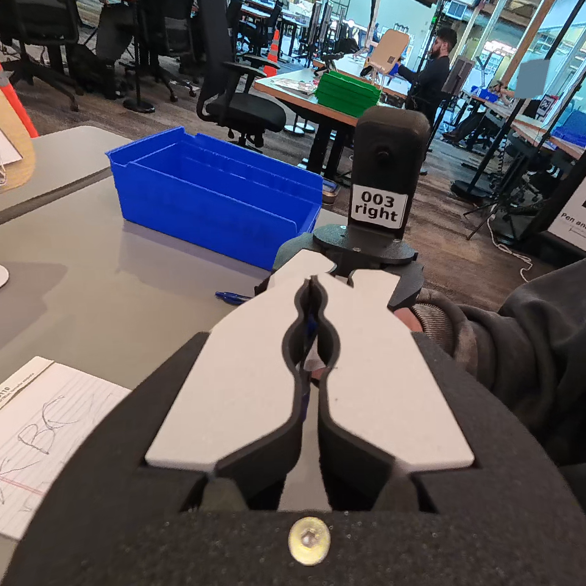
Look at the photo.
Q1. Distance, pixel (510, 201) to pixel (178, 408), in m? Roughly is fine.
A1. 4.0

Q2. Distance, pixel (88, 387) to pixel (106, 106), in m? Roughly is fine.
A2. 3.3

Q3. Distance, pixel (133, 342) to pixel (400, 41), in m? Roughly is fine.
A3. 2.6

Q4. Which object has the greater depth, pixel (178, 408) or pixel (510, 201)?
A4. pixel (510, 201)

